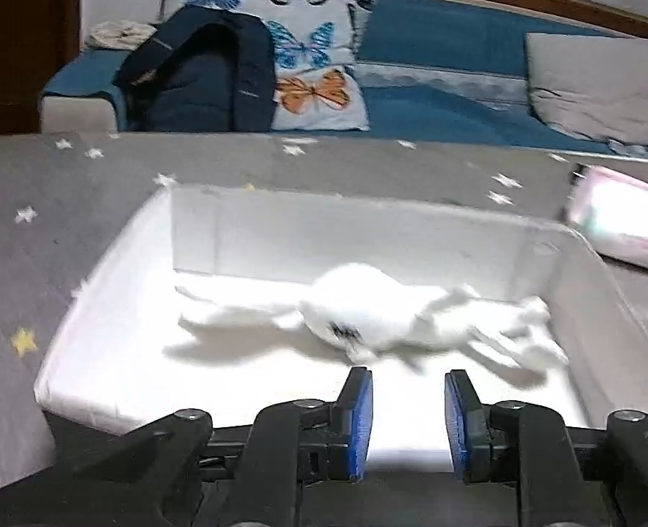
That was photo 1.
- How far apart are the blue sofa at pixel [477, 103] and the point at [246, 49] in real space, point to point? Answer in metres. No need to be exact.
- 0.97 m
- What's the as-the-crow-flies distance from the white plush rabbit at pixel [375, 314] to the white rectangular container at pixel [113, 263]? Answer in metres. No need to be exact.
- 0.15 m
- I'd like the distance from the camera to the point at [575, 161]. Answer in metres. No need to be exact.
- 0.64 m
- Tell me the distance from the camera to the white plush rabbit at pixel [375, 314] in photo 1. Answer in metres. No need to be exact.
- 0.30 m
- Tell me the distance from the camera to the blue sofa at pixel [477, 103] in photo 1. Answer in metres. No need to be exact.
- 1.84 m
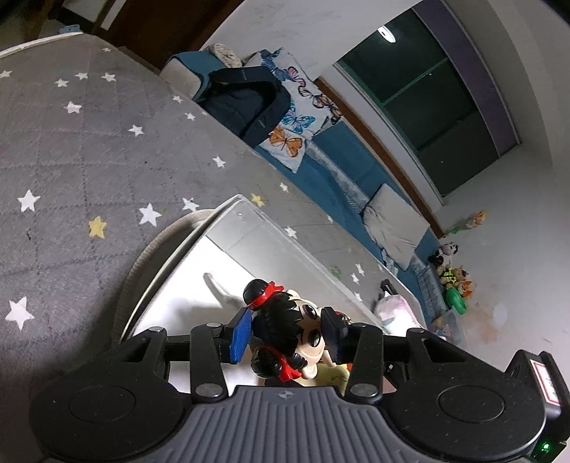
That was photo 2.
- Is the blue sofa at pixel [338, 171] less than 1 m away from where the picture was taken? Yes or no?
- no
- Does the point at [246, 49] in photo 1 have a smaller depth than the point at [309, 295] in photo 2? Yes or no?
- no
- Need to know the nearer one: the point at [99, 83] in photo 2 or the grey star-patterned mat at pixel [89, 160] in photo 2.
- the grey star-patterned mat at pixel [89, 160] in photo 2
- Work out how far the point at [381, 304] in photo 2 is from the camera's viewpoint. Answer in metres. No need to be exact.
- 0.48 m
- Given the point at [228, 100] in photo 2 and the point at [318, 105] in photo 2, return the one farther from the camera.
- the point at [318, 105] in photo 2
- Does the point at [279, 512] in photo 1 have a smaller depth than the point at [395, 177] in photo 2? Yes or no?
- yes
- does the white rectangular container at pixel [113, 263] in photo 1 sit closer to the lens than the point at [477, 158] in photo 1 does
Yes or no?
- yes
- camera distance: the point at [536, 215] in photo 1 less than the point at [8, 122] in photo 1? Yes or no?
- yes
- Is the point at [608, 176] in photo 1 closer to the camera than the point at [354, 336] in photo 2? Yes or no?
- no
